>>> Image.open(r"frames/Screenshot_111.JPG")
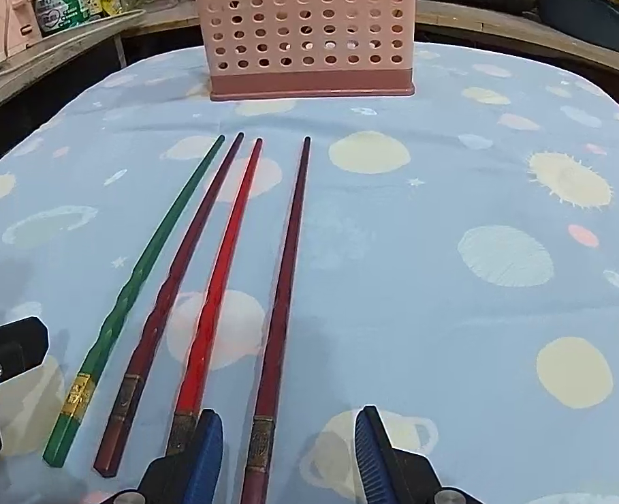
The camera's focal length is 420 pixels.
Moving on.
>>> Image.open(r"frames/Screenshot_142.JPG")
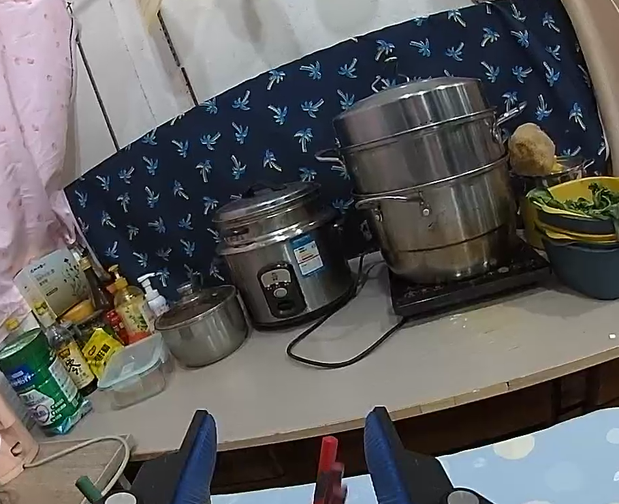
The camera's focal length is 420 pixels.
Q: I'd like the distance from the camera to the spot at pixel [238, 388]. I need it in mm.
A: 680 millimeters
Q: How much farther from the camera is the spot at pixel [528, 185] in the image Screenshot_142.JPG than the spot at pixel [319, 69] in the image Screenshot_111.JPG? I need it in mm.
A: 403 millimeters
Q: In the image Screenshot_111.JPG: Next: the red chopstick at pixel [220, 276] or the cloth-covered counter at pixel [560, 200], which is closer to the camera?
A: The red chopstick
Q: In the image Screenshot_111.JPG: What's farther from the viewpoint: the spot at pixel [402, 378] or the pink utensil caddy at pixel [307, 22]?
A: The pink utensil caddy at pixel [307, 22]
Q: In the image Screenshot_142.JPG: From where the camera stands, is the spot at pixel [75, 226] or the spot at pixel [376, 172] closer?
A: The spot at pixel [376, 172]
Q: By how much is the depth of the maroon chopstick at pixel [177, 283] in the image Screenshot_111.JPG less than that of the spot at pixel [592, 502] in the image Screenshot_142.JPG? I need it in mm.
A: 88 millimeters
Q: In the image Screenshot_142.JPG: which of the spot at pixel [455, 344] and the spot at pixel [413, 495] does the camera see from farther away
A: The spot at pixel [455, 344]
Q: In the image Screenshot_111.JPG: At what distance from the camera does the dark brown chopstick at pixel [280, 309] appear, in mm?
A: 172 millimeters
